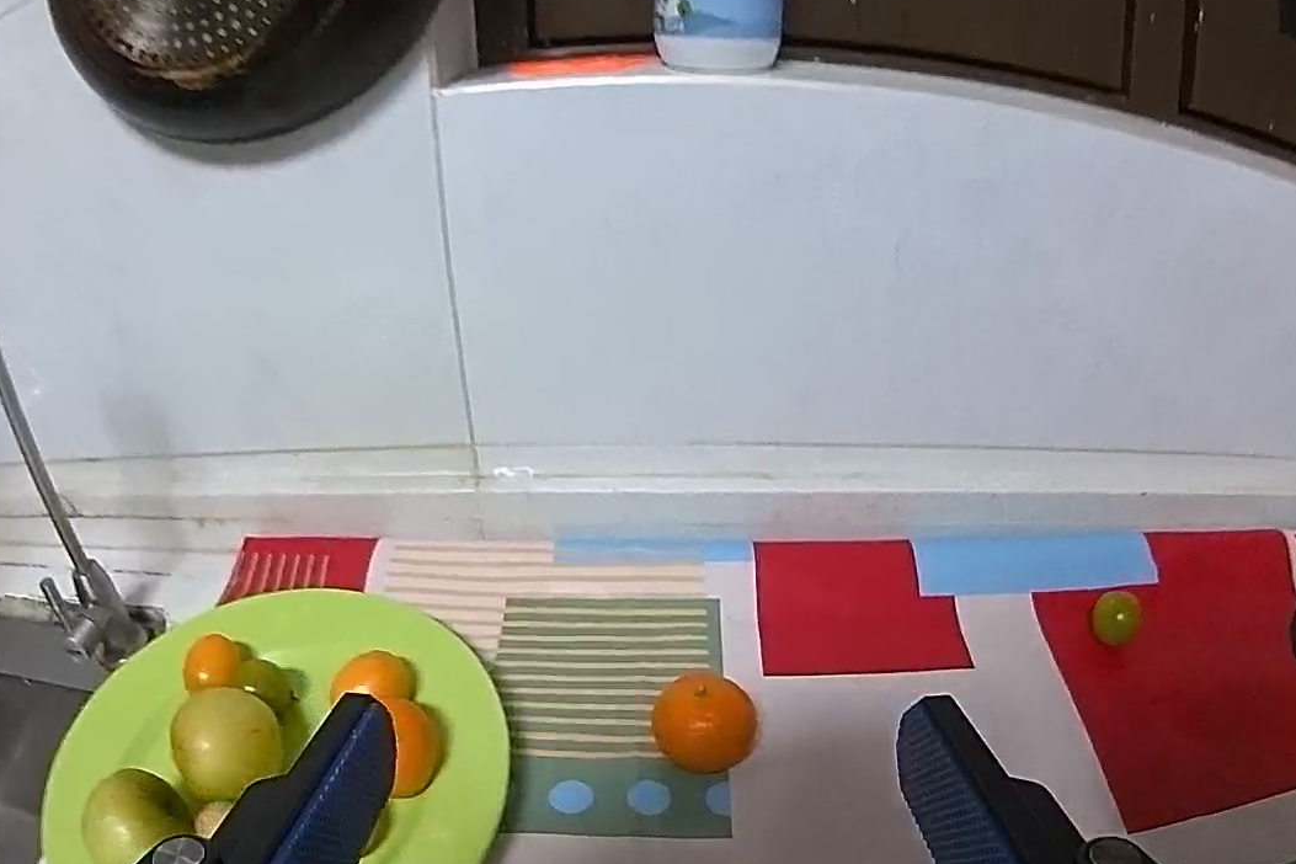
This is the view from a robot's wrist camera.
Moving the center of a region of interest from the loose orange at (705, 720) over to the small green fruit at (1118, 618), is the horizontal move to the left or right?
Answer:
Right.
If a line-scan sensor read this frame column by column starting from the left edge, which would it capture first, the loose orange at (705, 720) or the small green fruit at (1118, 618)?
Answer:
The loose orange.
